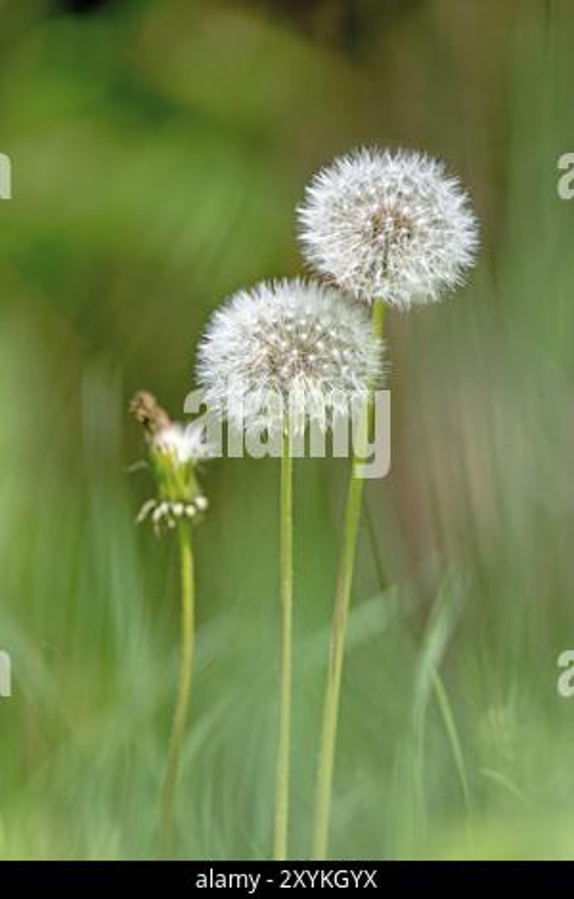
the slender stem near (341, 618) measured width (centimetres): 0.3
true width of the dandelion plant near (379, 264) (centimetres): 3.6
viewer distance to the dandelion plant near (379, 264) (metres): 0.514
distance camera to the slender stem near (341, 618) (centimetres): 53.2
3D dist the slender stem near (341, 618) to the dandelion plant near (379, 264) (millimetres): 87
